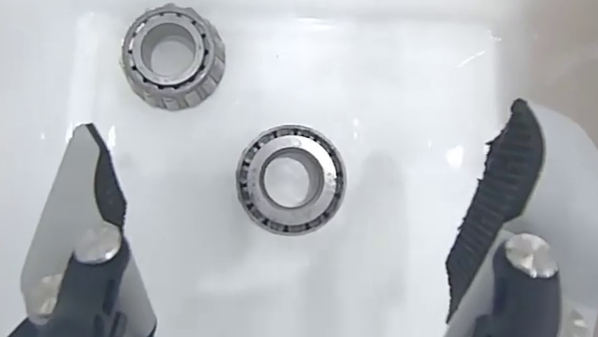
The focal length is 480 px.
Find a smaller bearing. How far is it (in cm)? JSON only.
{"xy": [192, 78], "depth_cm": 17.0}
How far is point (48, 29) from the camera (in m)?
0.180
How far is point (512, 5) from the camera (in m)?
0.175
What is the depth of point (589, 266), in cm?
8.1
